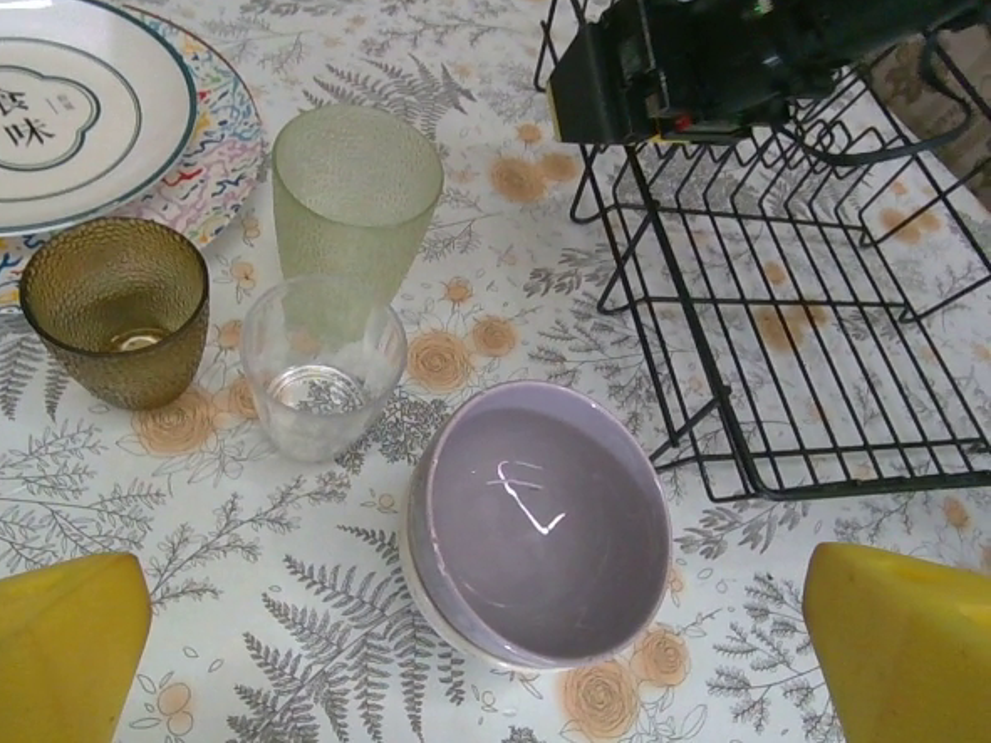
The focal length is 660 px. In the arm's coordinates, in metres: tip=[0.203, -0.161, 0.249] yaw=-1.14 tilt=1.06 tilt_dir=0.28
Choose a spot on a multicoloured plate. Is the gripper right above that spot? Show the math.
Multicoloured plate: pixel (212, 156)
Going straight down, the gripper lands at: (331, 709)
Offset right in the picture ≈ -0.108 m
Offset up in the picture ≈ 0.298 m
Picture right, in the arm's axes = (cos(yaw), sin(yaw)) = (cos(-1.14), sin(-1.14)) = (0.418, -0.909)
Picture up, in the arm's axes = (-sin(yaw), cos(yaw)) = (0.909, 0.418)
Move = offset right × picture right + offset up × picture up = -0.108 × (0.418, -0.909) + 0.298 × (0.909, 0.418) = (0.226, 0.223) m
New position = tip + move = (0.203, -0.161) + (0.226, 0.223) = (0.429, 0.062) m
Length of the move = √(0.226² + 0.223²) = 0.317 m
Lined up (within 0.02 m)? 0.317 ≥ 0.02, so no
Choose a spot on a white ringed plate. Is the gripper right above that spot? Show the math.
White ringed plate: pixel (27, 106)
Going straight down, the gripper lands at: (331, 709)
Offset right in the picture ≈ -0.215 m
Offset up in the picture ≈ 0.307 m
Picture right, in the arm's axes = (cos(yaw), sin(yaw)) = (cos(-1.14), sin(-1.14)) = (0.418, -0.909)
Picture up, in the arm's axes = (-sin(yaw), cos(yaw)) = (0.909, 0.418)
Move = offset right × picture right + offset up × picture up = -0.215 × (0.418, -0.909) + 0.307 × (0.909, 0.418) = (0.189, 0.324) m
New position = tip + move = (0.203, -0.161) + (0.189, 0.324) = (0.392, 0.163) m
Length of the move = √(0.189² + 0.324²) = 0.375 m
Lined up (within 0.02 m)? 0.375 ≥ 0.02, so no
